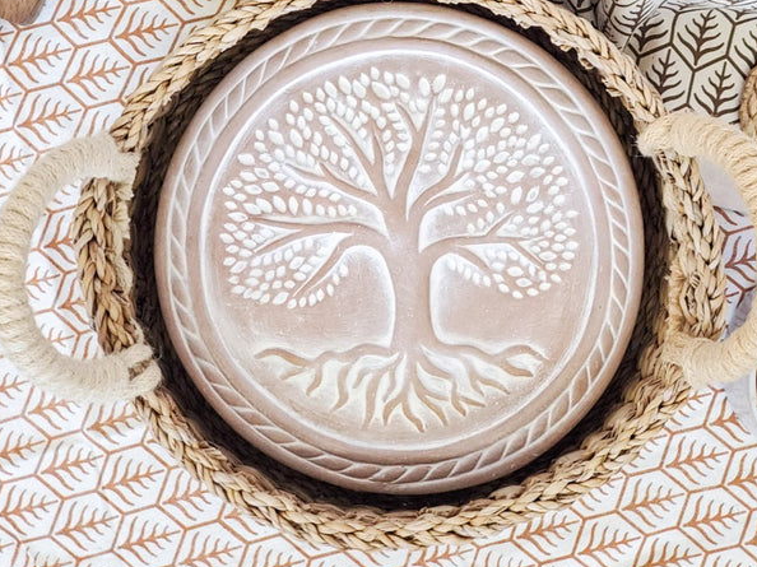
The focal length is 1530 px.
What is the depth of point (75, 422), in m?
0.716
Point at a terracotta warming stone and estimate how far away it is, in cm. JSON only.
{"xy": [400, 247], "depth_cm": 64.1}
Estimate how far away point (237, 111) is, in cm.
64.1
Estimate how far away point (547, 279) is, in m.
0.644
